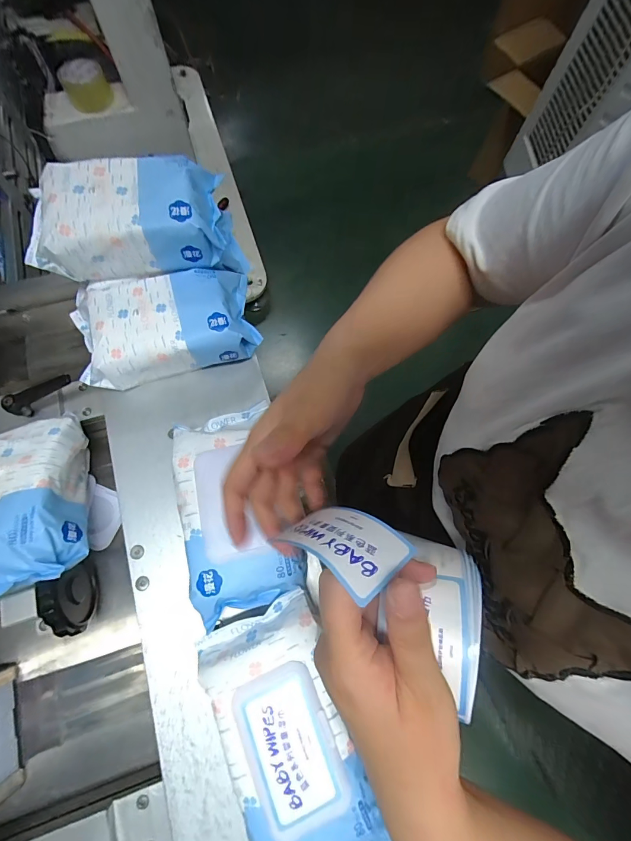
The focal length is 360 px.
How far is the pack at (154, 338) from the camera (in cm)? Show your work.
Endpoints: (70, 318), (246, 290)
True size ≈ 19.6 cm
Apparent size = √((246 - 70)² + (318 - 290)²) = 178 px
Distance = focal length × true size / apparent size = 360 × 19.6 / 178 = 39.6 cm
